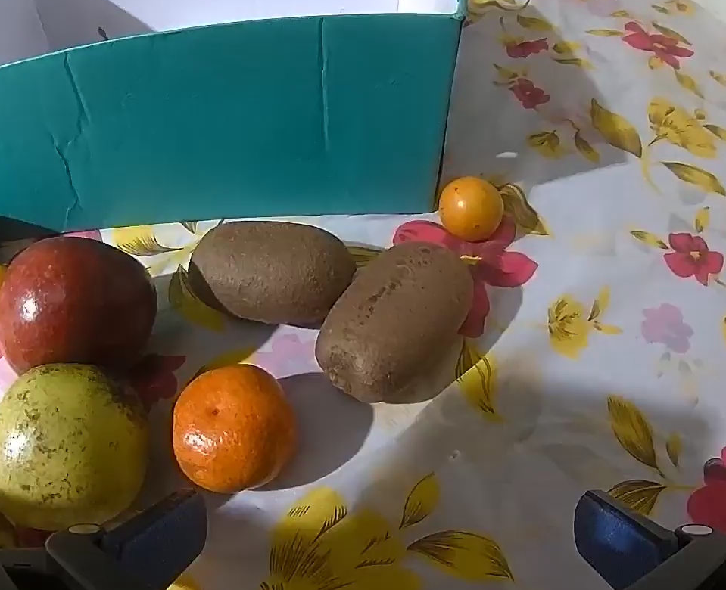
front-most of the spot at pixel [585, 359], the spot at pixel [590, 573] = the spot at pixel [590, 573]
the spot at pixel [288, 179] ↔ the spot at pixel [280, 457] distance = 12.8 centimeters
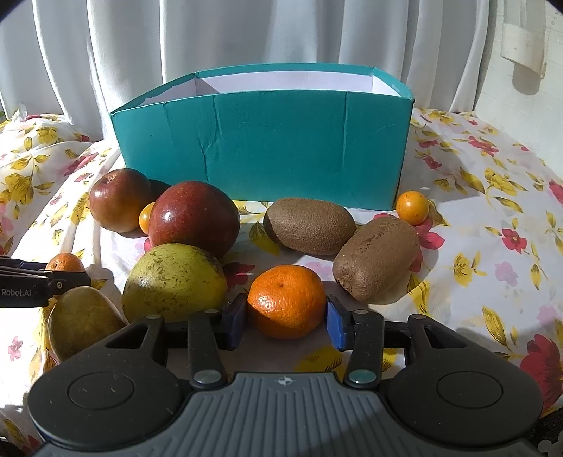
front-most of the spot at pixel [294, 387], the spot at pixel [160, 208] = the spot at pixel [294, 387]
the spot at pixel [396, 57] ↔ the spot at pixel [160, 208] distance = 52.8 centimeters
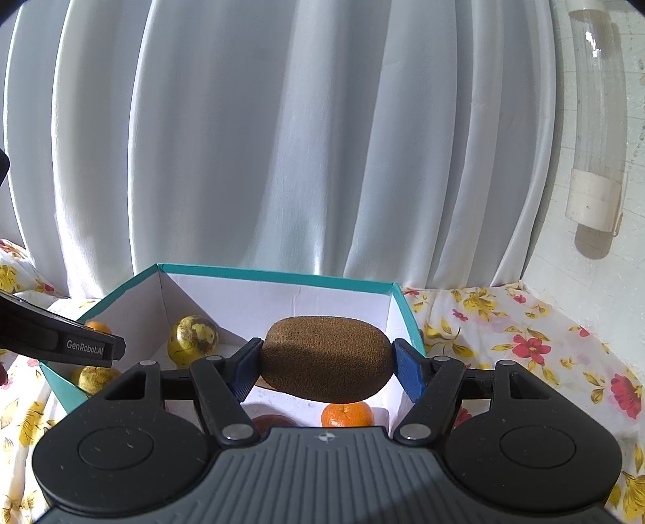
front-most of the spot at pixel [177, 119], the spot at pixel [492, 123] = the spot at pixel [177, 119]
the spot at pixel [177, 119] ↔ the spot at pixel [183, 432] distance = 39.9 centimeters
